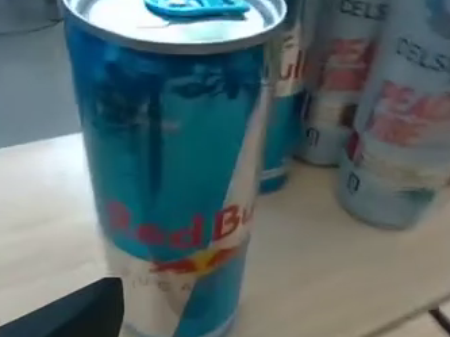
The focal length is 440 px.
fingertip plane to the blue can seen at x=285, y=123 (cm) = 13.3
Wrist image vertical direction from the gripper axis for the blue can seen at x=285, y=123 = up
